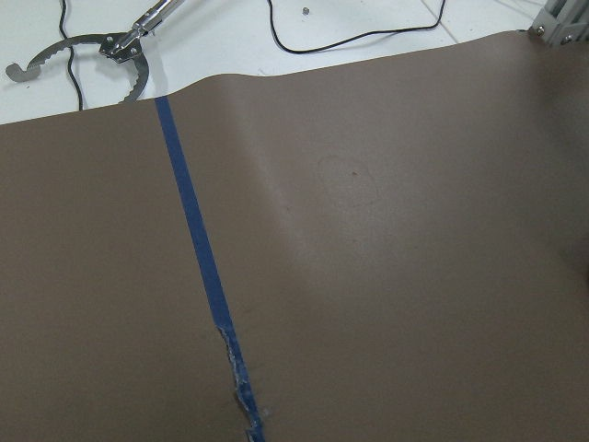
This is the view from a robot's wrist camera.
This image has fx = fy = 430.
Operator: Which one is closer to the lens, point x=315, y=336 or point x=424, y=221, in this image?
Robot: Point x=315, y=336 is the nearer one.
Operator: Which one is closer to the lens, point x=281, y=28 or point x=132, y=328, in this image?
Robot: Point x=132, y=328 is the nearer one.
Operator: Which one is closer to the lens, point x=262, y=166 or point x=294, y=363, in this image?
Robot: Point x=294, y=363 is the nearer one.
Operator: If I'm looking through this camera, how far away is point x=86, y=226 in mm?
Robot: About 280 millimeters from the camera.
Operator: I want to know how far point x=262, y=166 is from point x=424, y=221. (Unit: mm)
Robot: Just about 123 millimeters.
Operator: Can you measure point x=281, y=28 to point x=132, y=328 in mm?
Robot: I'd say 469 millimeters.
